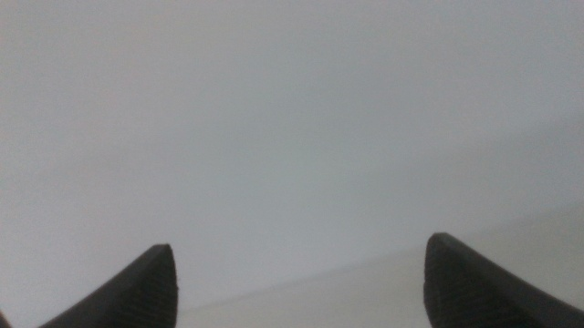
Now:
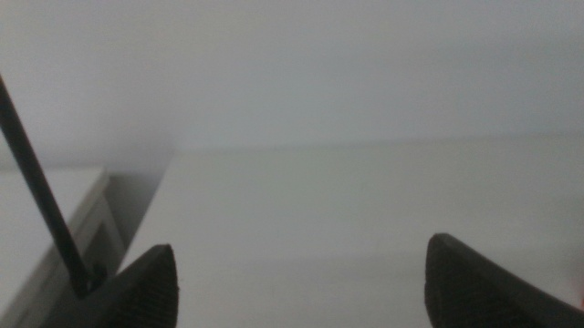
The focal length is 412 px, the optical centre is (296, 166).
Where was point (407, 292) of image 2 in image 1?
out of view
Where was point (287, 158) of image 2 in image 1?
[291, 295]
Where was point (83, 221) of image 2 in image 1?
out of view
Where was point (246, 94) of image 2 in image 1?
[241, 247]
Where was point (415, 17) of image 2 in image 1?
[377, 155]
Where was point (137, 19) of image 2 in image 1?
[129, 210]
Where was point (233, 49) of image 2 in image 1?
[221, 215]
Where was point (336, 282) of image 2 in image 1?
out of view
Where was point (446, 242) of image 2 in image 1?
on the gripper
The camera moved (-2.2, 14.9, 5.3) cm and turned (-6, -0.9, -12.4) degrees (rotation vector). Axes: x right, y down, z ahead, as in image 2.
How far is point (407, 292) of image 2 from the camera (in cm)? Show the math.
In image 1: out of view, so can't triangulate
Depth by eye ≈ 41.4 cm
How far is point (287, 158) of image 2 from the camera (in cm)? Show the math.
In image 1: (291, 295)
Lens distortion: small
Without the rotation = (291, 295) rotated by (6, 0.9, 12.4) degrees = (275, 246)
Shift in y = 246 − 158 = 88 px
Pixels from centre = 246 − 166 = 80 px
Depth = (focal length × move down − pixels from centre × move ahead) ÷ shift = (412 × 14.9 − 80 × 5.3) ÷ 88 = (6138.8 − 424) ÷ 88 = 5714.8 ÷ 88 = 64.9 cm
